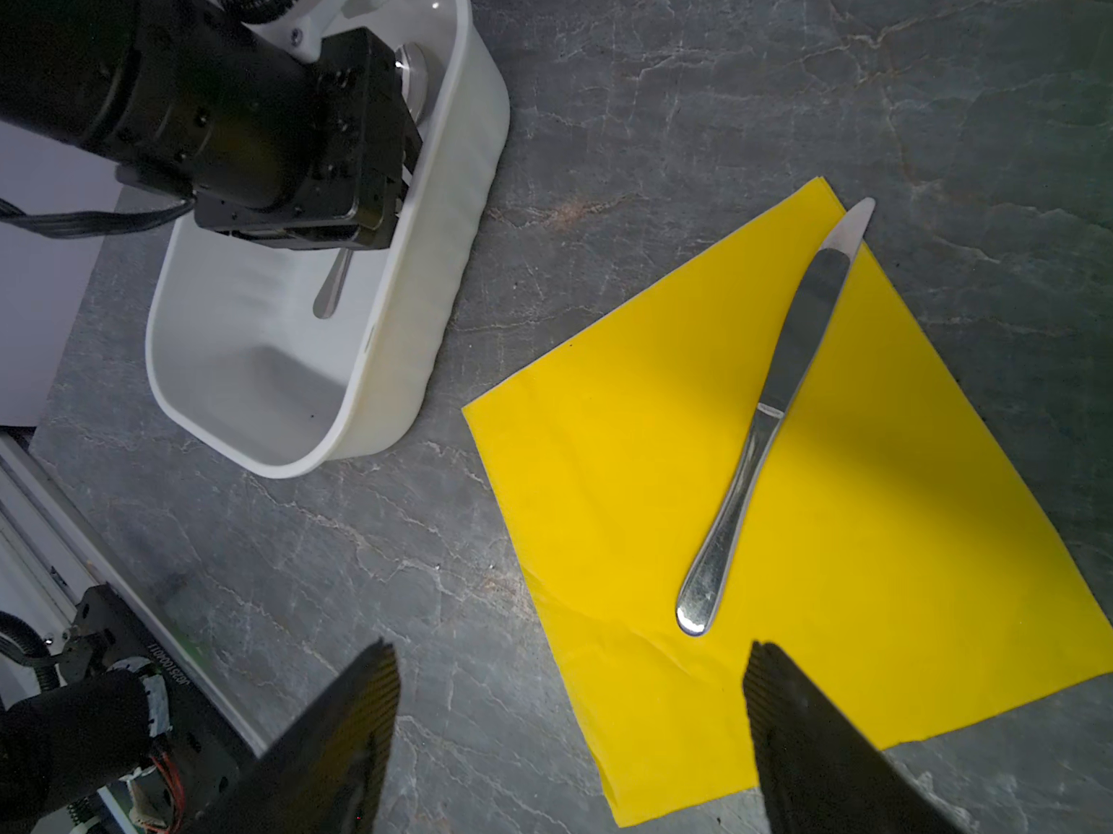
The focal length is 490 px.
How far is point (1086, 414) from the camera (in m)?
0.175
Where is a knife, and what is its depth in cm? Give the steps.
Pixel: (820, 285)
Endpoints: (684, 632), (851, 209)
Apparent span = √((851 − 684)² + (632 − 209)²) = 455 px
Physical span ≈ 18.5 cm
Distance = focal length × physical span ÷ apparent span = 490 × 18.5 ÷ 455 = 19.9 cm
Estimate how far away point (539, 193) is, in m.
0.267
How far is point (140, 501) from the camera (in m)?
0.370
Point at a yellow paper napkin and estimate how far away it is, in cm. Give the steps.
Pixel: (906, 574)
Endpoints: (558, 664), (979, 418)
Apparent span = √((979 − 558)² + (664 − 418)²) = 488 px
Physical span ≈ 20.1 cm
Distance = focal length × physical span ÷ apparent span = 490 × 20.1 ÷ 488 = 20.2 cm
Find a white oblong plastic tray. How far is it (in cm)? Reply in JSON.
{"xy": [295, 390], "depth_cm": 31.4}
